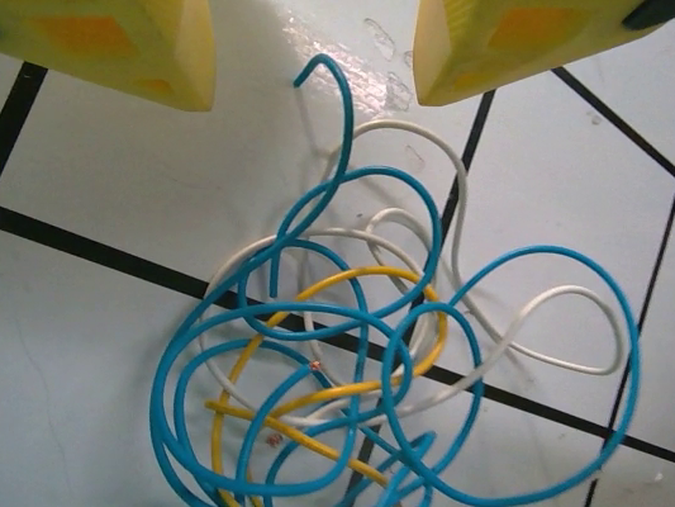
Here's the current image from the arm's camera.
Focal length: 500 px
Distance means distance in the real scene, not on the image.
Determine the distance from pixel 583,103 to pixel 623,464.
Close to 131 mm.
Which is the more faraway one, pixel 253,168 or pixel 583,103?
Pixel 583,103 is the farther one.
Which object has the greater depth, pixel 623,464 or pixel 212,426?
Pixel 623,464 is deeper.
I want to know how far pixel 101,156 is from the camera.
Maybe 97 mm.
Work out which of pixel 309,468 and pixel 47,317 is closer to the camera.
Pixel 47,317 is closest.
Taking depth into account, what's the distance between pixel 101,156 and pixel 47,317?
Around 33 mm, point to point.
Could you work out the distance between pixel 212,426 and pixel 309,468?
About 28 mm.
